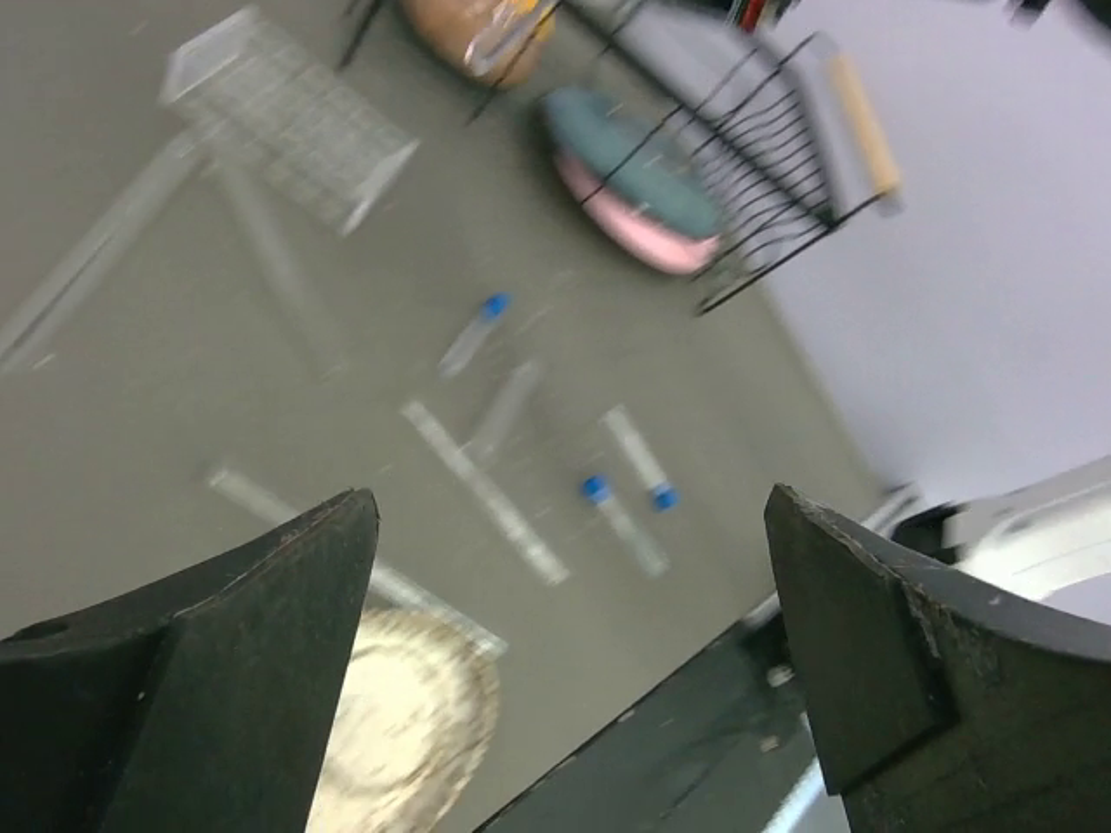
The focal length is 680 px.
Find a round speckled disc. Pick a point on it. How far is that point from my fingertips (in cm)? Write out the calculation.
Where the fingertips would meet: at (568, 505), depth: about 14.9 cm
Round speckled disc: at (592, 125), depth: about 60.0 cm
Ahead = object depth - fingertip depth = 60.0 - 14.9 = 45.1 cm
Right of the fingertips: about 2.4 cm
Down from the fingertips: about -27.8 cm
Straight-line distance = sqrt(ahead^2 + right^2 + down^2) = sqrt(45.1^2 + 2.4^2 + (-27.8)^2) = 53.0 cm
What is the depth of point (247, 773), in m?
0.092
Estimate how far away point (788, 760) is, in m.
0.484
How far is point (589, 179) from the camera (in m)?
0.583
